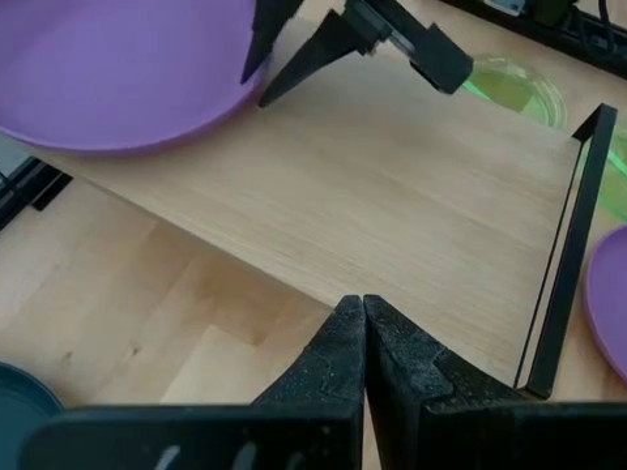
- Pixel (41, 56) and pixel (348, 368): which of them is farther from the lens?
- Pixel (41, 56).
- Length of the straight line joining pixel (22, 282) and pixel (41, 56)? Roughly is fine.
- 7 in.
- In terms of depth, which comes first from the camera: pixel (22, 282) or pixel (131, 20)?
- Pixel (131, 20).
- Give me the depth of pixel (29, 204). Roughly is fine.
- 16 in.
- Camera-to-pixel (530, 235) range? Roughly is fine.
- 10 in.
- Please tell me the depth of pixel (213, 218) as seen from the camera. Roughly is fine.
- 10 in.
